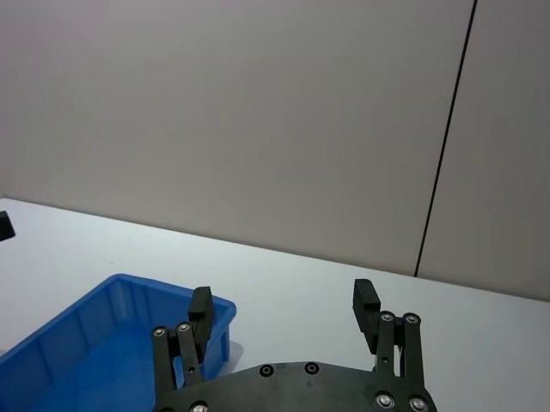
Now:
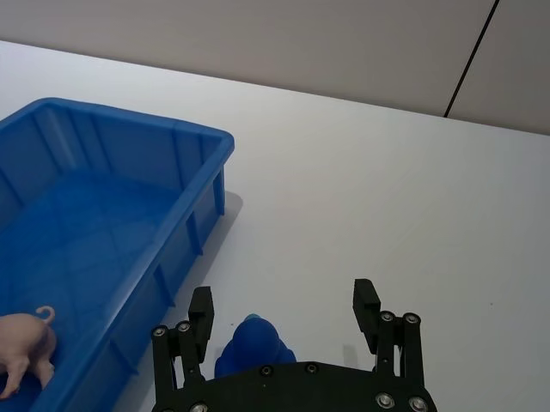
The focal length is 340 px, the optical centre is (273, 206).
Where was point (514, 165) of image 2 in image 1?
[468, 319]
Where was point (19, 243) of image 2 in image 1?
[83, 380]
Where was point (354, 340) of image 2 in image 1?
out of view
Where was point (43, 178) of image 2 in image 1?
[105, 330]
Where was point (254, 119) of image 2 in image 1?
[260, 279]
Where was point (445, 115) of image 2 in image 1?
[415, 274]
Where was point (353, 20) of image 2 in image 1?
[333, 207]
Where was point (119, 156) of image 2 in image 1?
[159, 314]
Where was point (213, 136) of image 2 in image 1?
[222, 305]
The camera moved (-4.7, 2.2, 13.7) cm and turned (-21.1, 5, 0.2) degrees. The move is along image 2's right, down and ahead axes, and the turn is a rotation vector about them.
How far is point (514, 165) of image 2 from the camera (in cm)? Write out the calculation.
Same point in image 1: (468, 319)
Lens distortion: small
With the camera's turn undone = (468, 319) rotated by (21.1, -5, -0.2) degrees = (422, 187)
Parallax in x = 422 - 514 = -92 px
Pixels from centre = 422 - 273 = 149 px
Depth = (focal length × move right - pixels from centre × move ahead) / parallax = (340 × (-4.7) - 149 × 13.7) / (-92) = (-1598 - 2041.3) / (-92) = -3639.3 / (-92) = 39.6 cm
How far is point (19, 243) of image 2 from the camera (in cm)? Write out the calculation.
Same point in image 1: (83, 380)
Lens distortion: small
With the camera's turn undone = (83, 380) rotated by (21.1, -5, -0.2) degrees = (66, 247)
Parallax in x = 66 - 19 = 47 px
Pixels from centre = 66 - 273 = -207 px
Depth = (focal length × move right - pixels from centre × move ahead) / parallax = (340 × (-4.7) - (-207) × 13.7) / 47 = (-1598 - (-2835.9)) / 47 = 1237.9 / 47 = 26.3 cm
